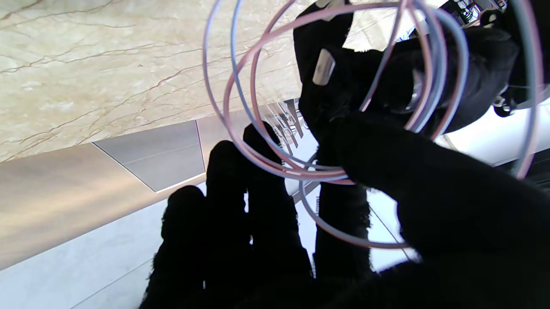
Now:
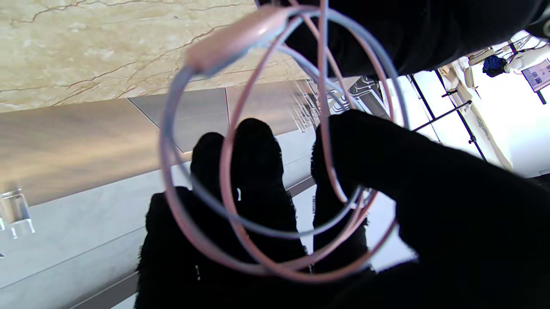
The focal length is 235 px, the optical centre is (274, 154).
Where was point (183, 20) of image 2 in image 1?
[148, 67]
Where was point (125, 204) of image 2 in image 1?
[95, 258]
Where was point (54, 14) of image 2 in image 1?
[4, 77]
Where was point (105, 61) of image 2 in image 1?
[63, 112]
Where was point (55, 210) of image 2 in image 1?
[13, 277]
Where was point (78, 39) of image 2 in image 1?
[33, 96]
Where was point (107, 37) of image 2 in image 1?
[65, 91]
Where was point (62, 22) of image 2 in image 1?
[14, 83]
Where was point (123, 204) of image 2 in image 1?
[93, 258]
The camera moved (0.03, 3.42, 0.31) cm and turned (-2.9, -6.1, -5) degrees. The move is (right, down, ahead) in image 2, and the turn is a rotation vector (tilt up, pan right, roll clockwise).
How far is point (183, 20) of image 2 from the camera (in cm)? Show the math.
In image 1: (148, 67)
Lens distortion: small
Without the rotation = (148, 67) rotated by (2.9, 6.1, 5) degrees = (185, 48)
Parallax in y = 48 - 20 = 28 px
Pixels from centre = 48 - 154 = -106 px
Depth = (focal length * move down - pixels from centre * move ahead) / parallax = (235 * 3.42 - (-106) * 0.31) / 28 = (803.7 - (-32.86)) / 28 = 836.56 / 28 = 29.9 cm
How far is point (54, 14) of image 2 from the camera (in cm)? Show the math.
In image 1: (4, 77)
Lens distortion: too large to triangulate
Depth ≈ 21.6 cm
